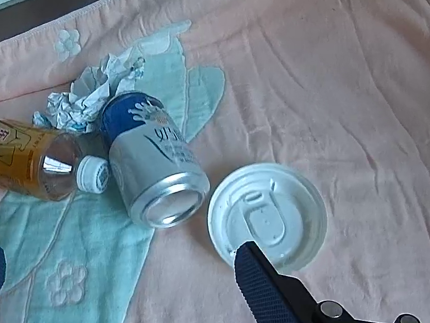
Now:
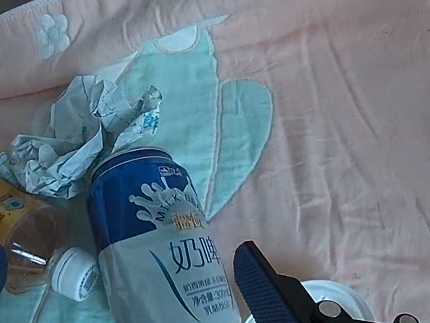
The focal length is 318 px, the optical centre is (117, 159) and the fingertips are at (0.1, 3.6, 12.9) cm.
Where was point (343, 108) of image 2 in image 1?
[277, 74]
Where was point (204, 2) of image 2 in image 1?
[170, 11]
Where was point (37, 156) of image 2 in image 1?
[67, 99]
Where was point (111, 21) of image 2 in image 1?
[110, 31]
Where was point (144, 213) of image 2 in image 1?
[137, 116]
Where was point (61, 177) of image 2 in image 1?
[82, 111]
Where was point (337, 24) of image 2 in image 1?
[268, 20]
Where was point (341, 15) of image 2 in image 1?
[269, 13]
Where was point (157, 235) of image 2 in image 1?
[146, 126]
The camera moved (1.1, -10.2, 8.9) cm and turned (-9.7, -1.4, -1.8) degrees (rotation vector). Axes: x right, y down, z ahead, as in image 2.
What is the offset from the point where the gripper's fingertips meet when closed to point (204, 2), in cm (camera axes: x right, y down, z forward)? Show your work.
Same point in image 1: (170, 11)
Lens distortion: too large to triangulate
Estimated depth ≈ 19.7 cm
Right of the camera ≈ 6.1 cm
Down from the camera ≈ -11.0 cm
Offset = (right, down, depth) − fingertips = (6.1, -11.0, 19.7) − (0.1, 3.6, 12.9) = (6.0, -14.6, 6.8) cm
Between the fingers? no
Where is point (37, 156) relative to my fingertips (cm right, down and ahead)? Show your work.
Same point in image 1: (67, 99)
Lens distortion: small
With the camera's turn undone = (67, 99) rotated by (9.7, 1.4, 1.8) degrees = (76, 40)
Disparity in y = 40 − 156 = -116 px
Pixels from centre = 40 − 159 = -119 px
Depth = (focal length × move down − pixels from centre × move ahead) / disparity = (318 × (-10.2) − (-119) × 8.9) / (-116) = (-3243.6 − (-1059.1)) / (-116) = -2184.5 / (-116) = 18.8 cm
Right of the camera ≈ -4.9 cm
Down from the camera ≈ -0.2 cm
Offset = (right, down, depth) − fingertips = (-4.9, -0.2, 18.8) − (0.1, 3.6, 12.9) = (-5.0, -3.8, 5.9) cm
Between the fingers? no
